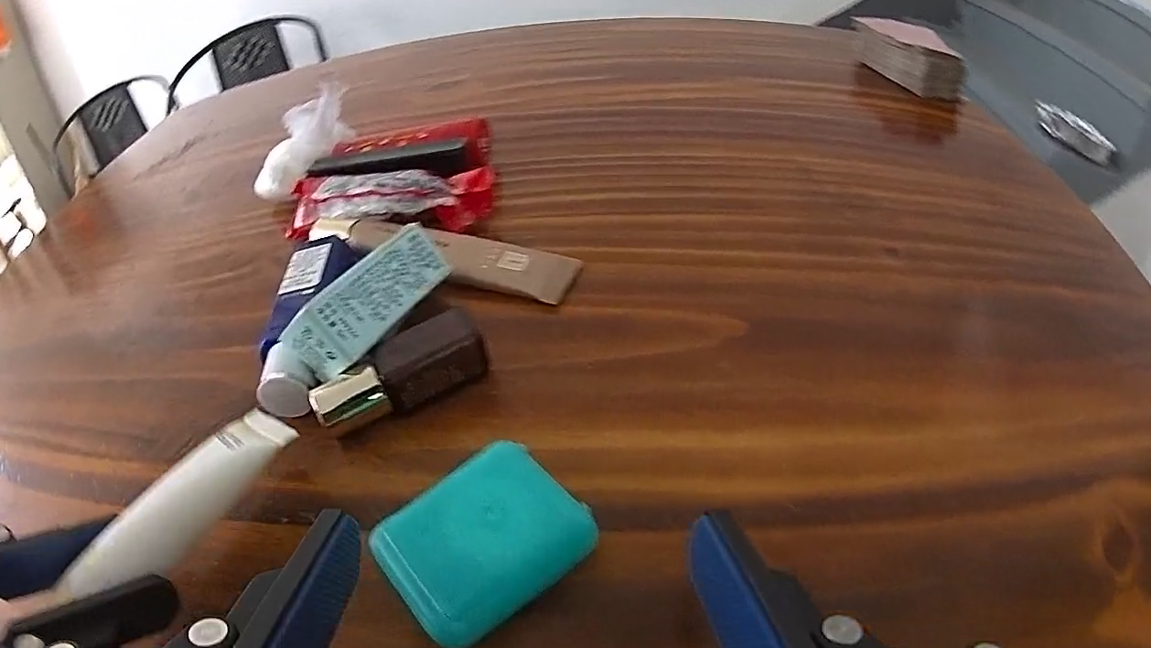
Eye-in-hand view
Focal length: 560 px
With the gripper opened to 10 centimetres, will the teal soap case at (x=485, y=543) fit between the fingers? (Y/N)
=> Y
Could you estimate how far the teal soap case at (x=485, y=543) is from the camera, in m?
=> 0.132 metres
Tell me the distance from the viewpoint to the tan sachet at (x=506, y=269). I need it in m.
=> 0.220 metres
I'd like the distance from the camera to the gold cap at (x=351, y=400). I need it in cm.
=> 17.2 centimetres
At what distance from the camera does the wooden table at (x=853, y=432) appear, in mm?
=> 153 millimetres
